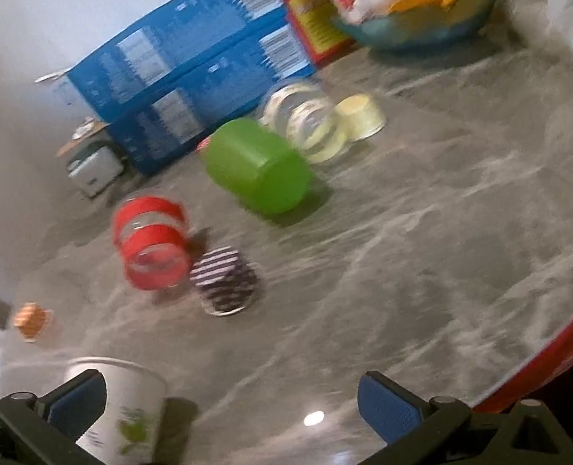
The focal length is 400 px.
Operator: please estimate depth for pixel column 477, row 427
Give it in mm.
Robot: 77 mm.
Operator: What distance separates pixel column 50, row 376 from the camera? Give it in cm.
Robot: 32.6 cm.
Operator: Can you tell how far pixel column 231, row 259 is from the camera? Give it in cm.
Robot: 27.9 cm.
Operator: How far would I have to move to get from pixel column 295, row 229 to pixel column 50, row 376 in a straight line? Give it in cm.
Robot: 28.0 cm.
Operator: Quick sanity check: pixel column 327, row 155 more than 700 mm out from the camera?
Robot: No.
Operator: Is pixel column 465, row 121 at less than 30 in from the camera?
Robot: Yes.
